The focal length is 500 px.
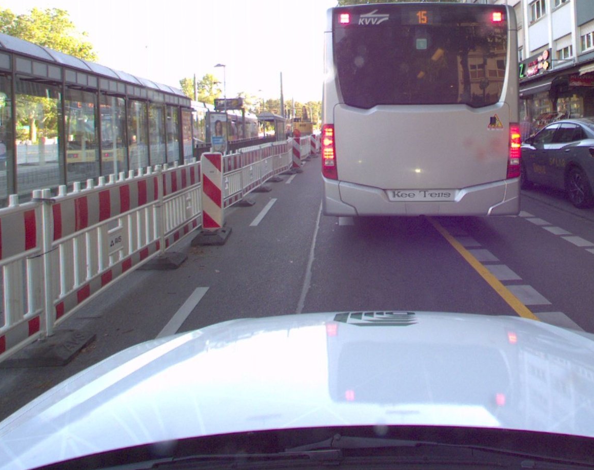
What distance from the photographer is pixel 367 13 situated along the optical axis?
5721 mm

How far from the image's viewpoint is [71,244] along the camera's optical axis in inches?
162

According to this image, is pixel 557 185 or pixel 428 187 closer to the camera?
pixel 428 187

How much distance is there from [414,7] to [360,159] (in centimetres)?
203

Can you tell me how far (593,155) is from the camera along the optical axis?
7663 mm

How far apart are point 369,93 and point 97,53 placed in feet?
214

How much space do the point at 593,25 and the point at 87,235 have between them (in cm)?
2160

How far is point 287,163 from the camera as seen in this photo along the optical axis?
16.6 meters

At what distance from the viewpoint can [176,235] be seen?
6525 millimetres

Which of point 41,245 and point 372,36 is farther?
point 372,36

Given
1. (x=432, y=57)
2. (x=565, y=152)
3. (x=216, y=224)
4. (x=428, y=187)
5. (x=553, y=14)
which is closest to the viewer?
(x=432, y=57)

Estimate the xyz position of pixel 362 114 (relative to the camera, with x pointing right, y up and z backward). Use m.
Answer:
(0.83, 1.46, -6.00)

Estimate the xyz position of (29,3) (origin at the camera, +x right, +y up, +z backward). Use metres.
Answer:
(-1.55, 1.33, -2.93)

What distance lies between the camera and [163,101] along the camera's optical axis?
14.0m

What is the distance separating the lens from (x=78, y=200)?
4190mm

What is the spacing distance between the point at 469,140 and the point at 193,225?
155 inches

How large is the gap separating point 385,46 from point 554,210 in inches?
186

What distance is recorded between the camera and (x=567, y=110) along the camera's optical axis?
2224 cm

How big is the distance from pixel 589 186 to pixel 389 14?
4.78 meters

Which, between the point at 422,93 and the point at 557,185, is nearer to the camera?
the point at 422,93

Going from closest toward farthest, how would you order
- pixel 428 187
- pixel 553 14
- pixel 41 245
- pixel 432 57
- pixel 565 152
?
pixel 41 245, pixel 432 57, pixel 428 187, pixel 565 152, pixel 553 14

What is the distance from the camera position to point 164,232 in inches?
269

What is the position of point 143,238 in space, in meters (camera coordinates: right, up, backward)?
(-1.55, 0.01, -5.57)
